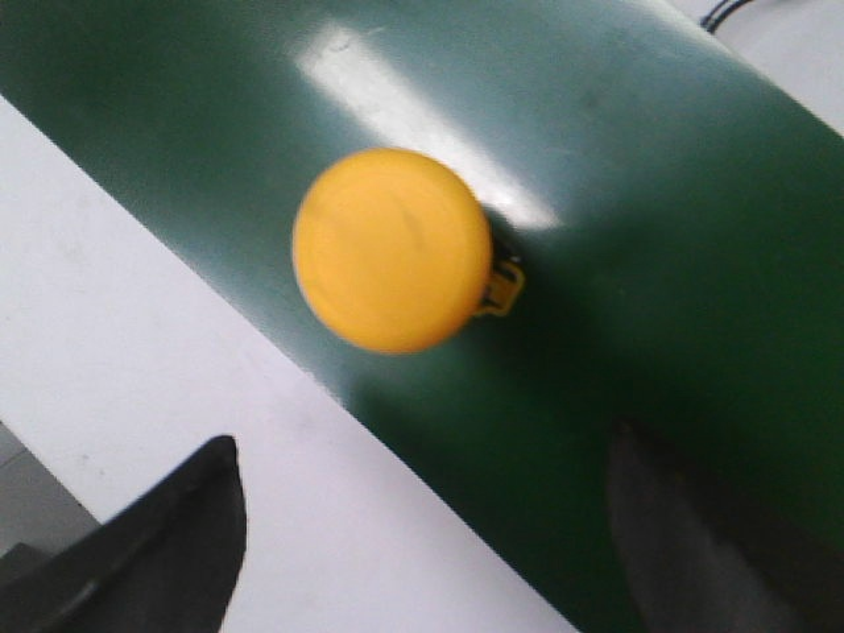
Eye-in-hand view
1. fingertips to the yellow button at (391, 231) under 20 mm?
No
